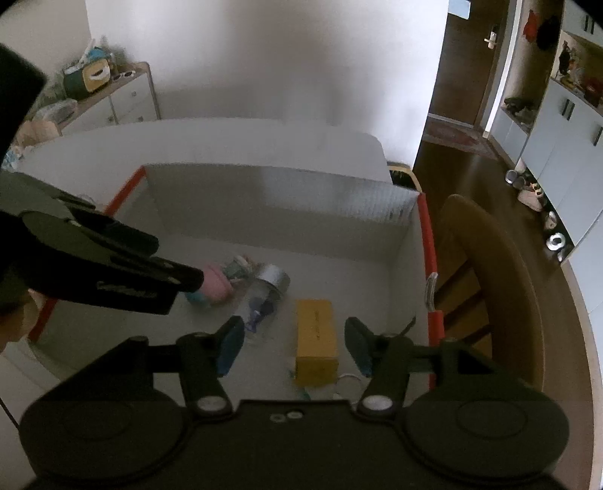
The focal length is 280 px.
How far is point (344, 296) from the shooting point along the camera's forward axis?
10.83 inches

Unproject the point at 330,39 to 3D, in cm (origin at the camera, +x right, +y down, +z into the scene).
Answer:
(12.9, -83.7, 81.5)

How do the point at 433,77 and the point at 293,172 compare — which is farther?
the point at 433,77

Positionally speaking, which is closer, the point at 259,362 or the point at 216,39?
the point at 259,362

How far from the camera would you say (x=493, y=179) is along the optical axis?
5.582 ft

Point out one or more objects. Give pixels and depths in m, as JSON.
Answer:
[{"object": "yellow box", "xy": [316, 333], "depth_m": 0.204}, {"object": "wooden chair", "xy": [486, 271], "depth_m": 0.309}, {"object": "silver lid", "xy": [273, 280], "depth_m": 0.247}]

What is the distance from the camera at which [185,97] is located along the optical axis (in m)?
1.069

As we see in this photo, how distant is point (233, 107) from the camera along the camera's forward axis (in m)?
1.107

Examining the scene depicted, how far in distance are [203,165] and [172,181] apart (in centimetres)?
4.4

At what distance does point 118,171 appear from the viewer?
42.9 centimetres

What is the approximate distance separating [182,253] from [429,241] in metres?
0.255

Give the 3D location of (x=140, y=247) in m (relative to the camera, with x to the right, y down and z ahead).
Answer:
(-0.124, -0.011, 0.201)

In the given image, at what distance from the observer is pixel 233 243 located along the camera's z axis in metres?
0.315

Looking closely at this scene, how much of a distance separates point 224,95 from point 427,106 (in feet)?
2.861

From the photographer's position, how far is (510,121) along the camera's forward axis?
1668mm

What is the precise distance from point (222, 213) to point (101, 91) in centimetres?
107.3

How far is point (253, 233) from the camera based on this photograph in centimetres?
29.8

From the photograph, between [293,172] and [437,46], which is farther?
[437,46]
